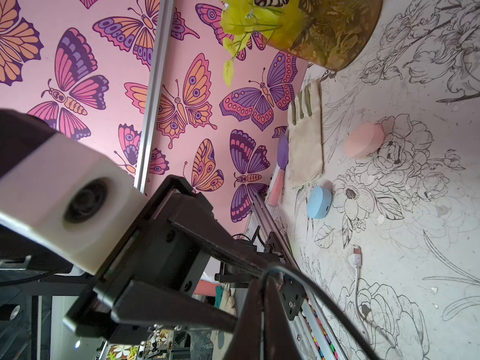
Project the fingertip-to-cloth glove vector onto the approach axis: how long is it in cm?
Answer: 39.1 centimeters
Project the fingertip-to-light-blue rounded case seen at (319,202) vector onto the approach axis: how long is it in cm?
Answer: 24.6 centimeters
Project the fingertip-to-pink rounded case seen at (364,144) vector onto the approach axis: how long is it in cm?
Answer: 22.0 centimeters
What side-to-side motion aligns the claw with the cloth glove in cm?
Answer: right 9.9 centimeters
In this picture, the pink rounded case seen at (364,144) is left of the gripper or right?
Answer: right
